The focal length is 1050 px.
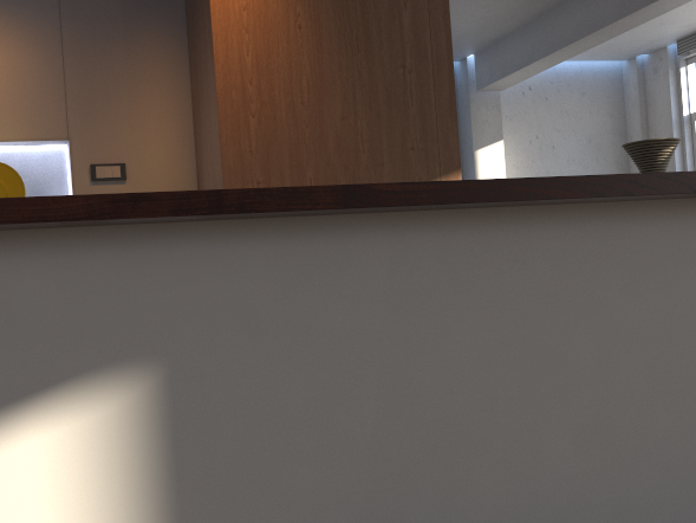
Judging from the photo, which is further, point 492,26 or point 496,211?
point 492,26

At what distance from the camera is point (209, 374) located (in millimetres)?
2150

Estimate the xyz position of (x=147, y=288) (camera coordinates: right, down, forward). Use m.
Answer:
(-0.41, 0.05, 2.12)

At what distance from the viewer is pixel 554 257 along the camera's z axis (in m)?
2.42

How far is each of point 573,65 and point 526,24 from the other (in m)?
2.73

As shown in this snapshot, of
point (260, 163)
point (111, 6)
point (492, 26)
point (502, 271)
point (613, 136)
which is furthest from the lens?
point (613, 136)

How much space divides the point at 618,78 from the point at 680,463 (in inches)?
553

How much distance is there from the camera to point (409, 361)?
229cm

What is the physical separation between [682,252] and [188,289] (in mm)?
1184

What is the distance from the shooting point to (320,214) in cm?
223

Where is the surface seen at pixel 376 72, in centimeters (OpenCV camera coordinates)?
(12, -81, 457)

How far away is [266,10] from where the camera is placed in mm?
4429

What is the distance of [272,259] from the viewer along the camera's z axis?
221cm

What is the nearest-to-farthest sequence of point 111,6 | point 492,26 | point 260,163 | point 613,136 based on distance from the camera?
1. point 260,163
2. point 111,6
3. point 492,26
4. point 613,136

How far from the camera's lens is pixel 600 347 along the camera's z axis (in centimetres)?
244

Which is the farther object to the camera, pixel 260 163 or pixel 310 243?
pixel 260 163

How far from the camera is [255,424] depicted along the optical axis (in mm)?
2174

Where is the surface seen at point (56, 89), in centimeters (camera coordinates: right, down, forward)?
(-131, -77, 468)

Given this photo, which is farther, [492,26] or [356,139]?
[492,26]

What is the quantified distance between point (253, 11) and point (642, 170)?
28.4 feet

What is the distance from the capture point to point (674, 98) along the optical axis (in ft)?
49.0

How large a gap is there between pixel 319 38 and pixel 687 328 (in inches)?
96.4

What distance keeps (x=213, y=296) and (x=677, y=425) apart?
1150 millimetres
